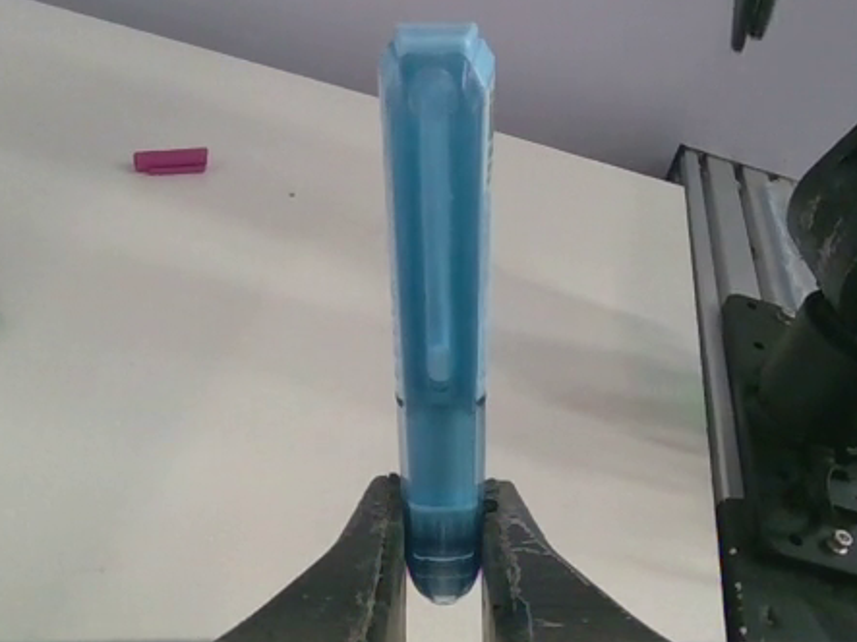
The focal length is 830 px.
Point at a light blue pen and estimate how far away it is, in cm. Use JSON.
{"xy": [438, 57], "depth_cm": 9.4}
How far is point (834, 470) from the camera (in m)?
0.389
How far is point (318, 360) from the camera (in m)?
0.389
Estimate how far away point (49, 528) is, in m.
0.293
